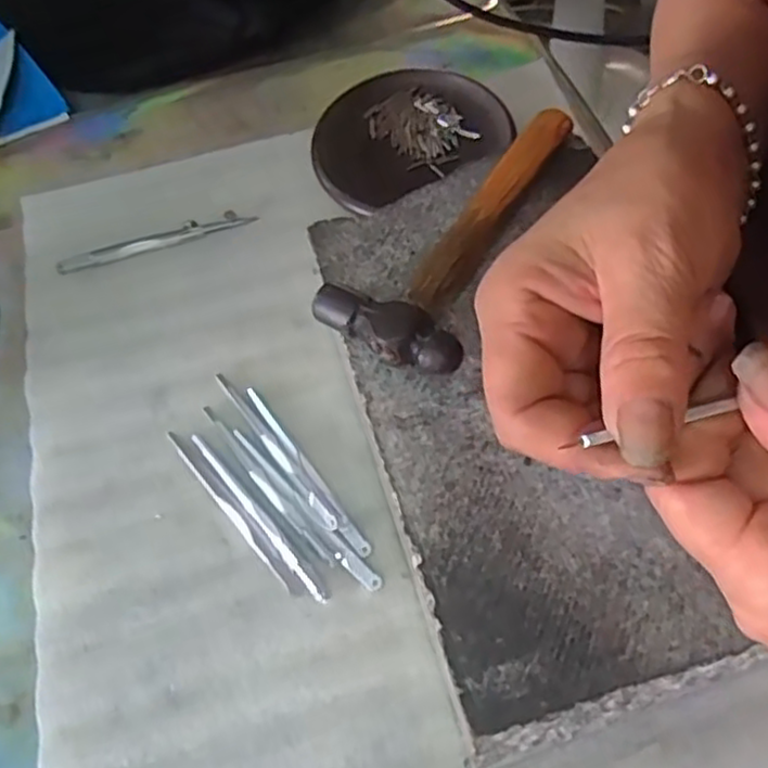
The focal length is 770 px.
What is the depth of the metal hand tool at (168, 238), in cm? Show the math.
Edge pixels: (57, 270), (250, 215)
Physical size across the view ≈ 11.1 cm
Size in pixels = √((250 − 57)² + (270 − 215)²) = 201 px
Distance = focal length × physical size ÷ size in pixels = 770 × 11.1 ÷ 201 = 42.5 cm
